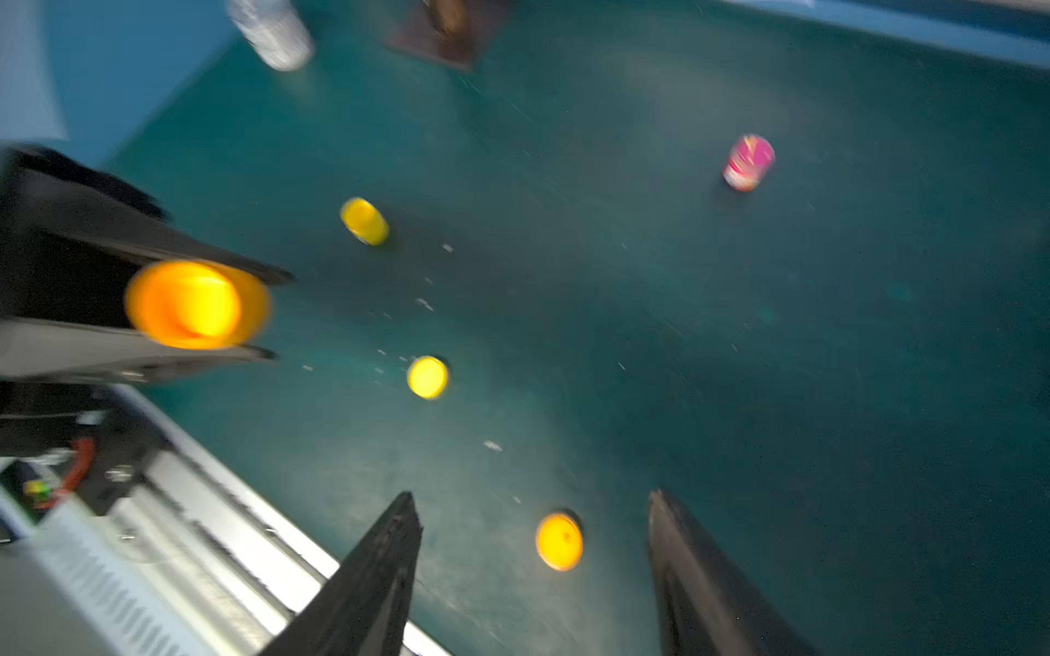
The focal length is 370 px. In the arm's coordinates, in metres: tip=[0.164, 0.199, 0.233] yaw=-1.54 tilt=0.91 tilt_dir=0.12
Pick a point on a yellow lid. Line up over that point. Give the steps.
Yellow lid: pixel (559, 536)
Where the gripper would land: (557, 501)
Error right in the picture ≈ 0.001 m
Error up in the picture ≈ -0.022 m
Picture right, in the arm's axes = (cos(yaw), sin(yaw)) = (cos(-1.54), sin(-1.54)) = (0.031, -1.000)
Picture up, in the arm's axes = (-sin(yaw), cos(yaw)) = (1.000, 0.031)
Move = error right × picture right + error up × picture up = 0.001 × (0.031, -1.000) + (-0.022) × (1.000, 0.031) = (-0.022, -0.002) m
New position = tip + move = (0.164, 0.199) + (-0.022, -0.002) = (0.142, 0.197) m
Distance to move = √((-0.022)² + (-0.002)²) = 0.022 m
Lined up already (within 0.02 m)? 0.022 ≥ 0.02, so no
